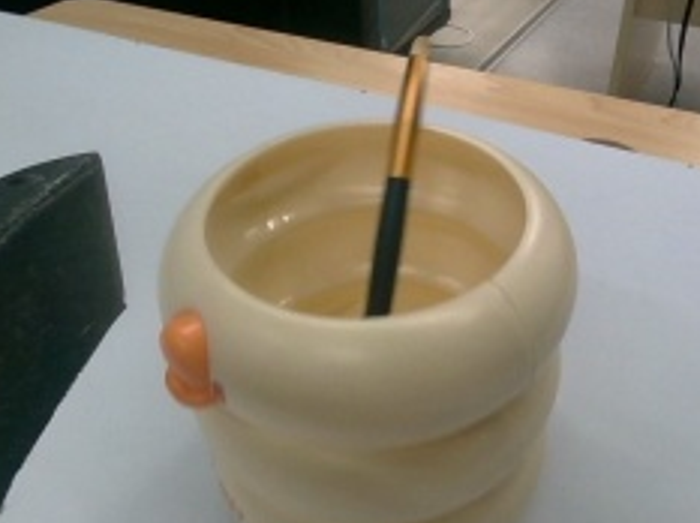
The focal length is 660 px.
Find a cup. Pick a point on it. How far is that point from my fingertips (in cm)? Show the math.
Where the fingertips would meet: at (455, 235), depth ≈ 11.2 cm
Cup: at (371, 416), depth ≈ 13.2 cm
Forward = object depth − fingertip depth = 13.2 − 11.2 = 2.0 cm
Right of the fingertips ≈ -1.6 cm
Down from the fingertips ≈ 3.8 cm
Distance = √(forward² + right² + down²) = √(2.0² + (-1.6)² + 3.8²) = 4.6 cm
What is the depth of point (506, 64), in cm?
204.5
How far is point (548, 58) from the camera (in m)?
2.064
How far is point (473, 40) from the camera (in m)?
2.199
